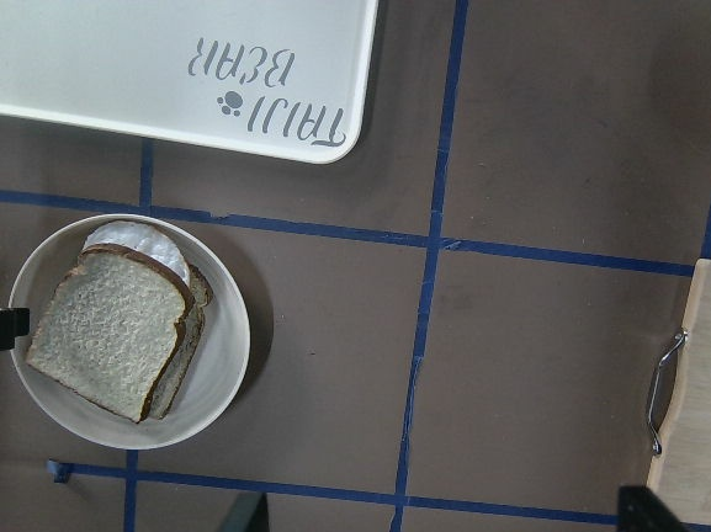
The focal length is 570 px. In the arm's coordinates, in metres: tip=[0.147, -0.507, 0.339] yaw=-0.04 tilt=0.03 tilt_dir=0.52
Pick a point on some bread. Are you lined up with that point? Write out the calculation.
Bread: pixel (107, 338)
Spot straight below the gripper: (403, 324)
Error right in the image ≈ -0.237 m
Error up in the image ≈ 0.000 m
Image right, in the arm's axes = (cos(yaw), sin(yaw)) = (cos(-0.04), sin(-0.04)) = (0.999, -0.040)
Image up, in the arm's axes = (-sin(yaw), cos(yaw)) = (0.040, 0.999)
Move = error right × image right + error up × image up = -0.237 × (0.999, -0.040) + 0.000 × (0.040, 0.999) = (-0.237, 0.009) m
New position = tip + move = (0.147, -0.507) + (-0.237, 0.009) = (-0.090, -0.498) m
Length of the move = √((-0.237)² + 0.009²) = 0.237 m
Lined up (within 0.02 m)? 0.237 ≥ 0.02, so no
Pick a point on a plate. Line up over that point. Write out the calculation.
Plate: pixel (217, 368)
Spot straight below the gripper: (403, 324)
Error right in the image ≈ -0.161 m
Error up in the image ≈ -0.033 m
Image right, in the arm's axes = (cos(yaw), sin(yaw)) = (cos(-0.04), sin(-0.04)) = (0.999, -0.040)
Image up, in the arm's axes = (-sin(yaw), cos(yaw)) = (0.040, 0.999)
Move = error right × image right + error up × image up = -0.161 × (0.999, -0.040) + (-0.033) × (0.040, 0.999) = (-0.162, -0.027) m
New position = tip + move = (0.147, -0.507) + (-0.162, -0.027) = (-0.015, -0.534) m
Length of the move = √((-0.162)² + (-0.027)²) = 0.164 m
Lined up before moving (within 0.02 m)? 0.164 ≥ 0.02, so no
